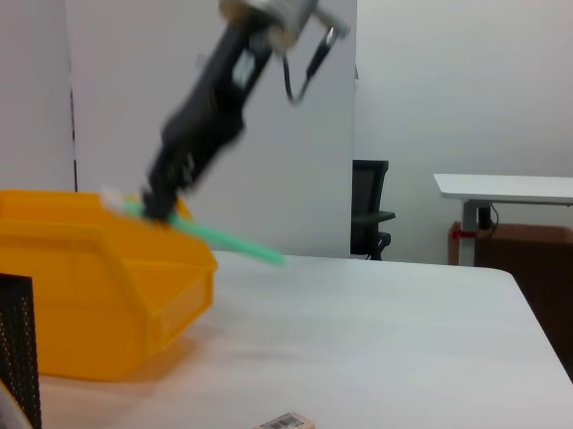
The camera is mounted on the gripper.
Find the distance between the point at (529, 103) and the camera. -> Roughly 2626 millimeters.
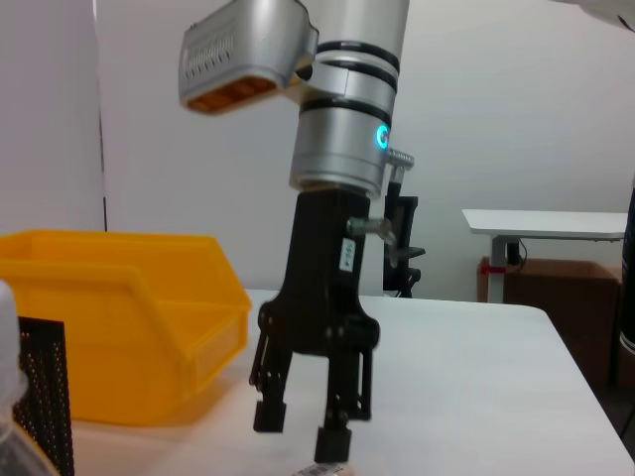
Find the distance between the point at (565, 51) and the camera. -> Roughly 2553 millimeters.
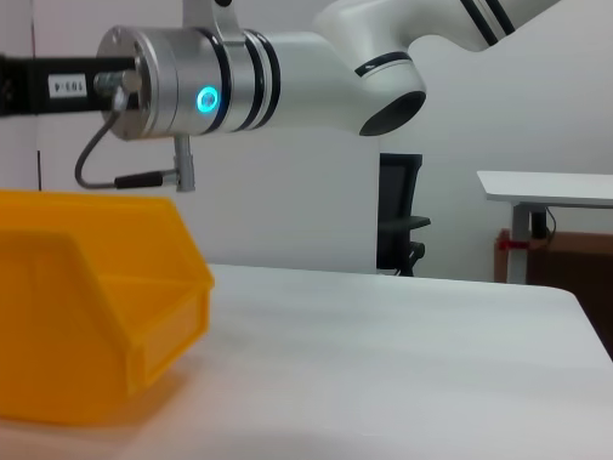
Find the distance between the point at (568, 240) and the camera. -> Roughly 2422 millimeters.
